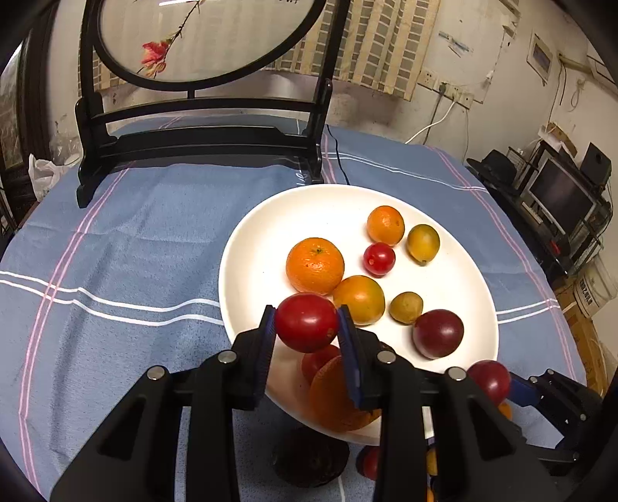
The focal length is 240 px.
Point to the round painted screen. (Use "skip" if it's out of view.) (201, 128)
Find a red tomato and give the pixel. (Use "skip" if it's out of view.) (306, 323)
